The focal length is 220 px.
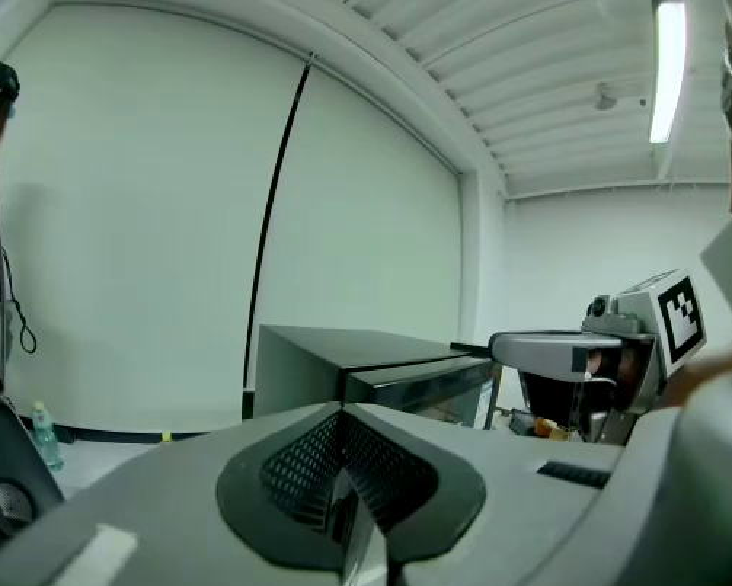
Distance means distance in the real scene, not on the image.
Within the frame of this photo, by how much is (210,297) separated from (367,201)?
3.258ft

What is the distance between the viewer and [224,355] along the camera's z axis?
751 mm

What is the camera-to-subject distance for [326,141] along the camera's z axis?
107.4 cm

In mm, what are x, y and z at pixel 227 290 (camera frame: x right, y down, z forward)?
(-543, -14, 767)

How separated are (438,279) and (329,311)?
1.038 m

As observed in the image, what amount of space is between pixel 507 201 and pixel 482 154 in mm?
933

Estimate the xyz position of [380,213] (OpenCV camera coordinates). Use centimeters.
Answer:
(9.5, -50.0, 133.4)

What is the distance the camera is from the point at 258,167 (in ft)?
2.718

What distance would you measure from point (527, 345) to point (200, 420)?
1.054 m

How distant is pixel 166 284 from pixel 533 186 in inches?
140.42

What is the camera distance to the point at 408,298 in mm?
1511

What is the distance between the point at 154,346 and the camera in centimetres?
57.6

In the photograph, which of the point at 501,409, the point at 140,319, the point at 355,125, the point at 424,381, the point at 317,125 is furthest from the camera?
the point at 501,409

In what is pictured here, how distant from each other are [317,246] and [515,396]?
2.743 m

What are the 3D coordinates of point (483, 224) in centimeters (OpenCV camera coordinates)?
(116.3, -67.2, 201.1)

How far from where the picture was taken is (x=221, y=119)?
0.693 m

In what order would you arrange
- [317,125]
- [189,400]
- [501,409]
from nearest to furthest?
1. [189,400]
2. [317,125]
3. [501,409]

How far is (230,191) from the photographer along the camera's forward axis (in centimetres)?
75.9

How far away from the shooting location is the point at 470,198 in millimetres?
2010

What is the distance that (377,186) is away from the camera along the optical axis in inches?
52.00

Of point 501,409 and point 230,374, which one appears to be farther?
point 501,409

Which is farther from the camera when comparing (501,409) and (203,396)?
(501,409)
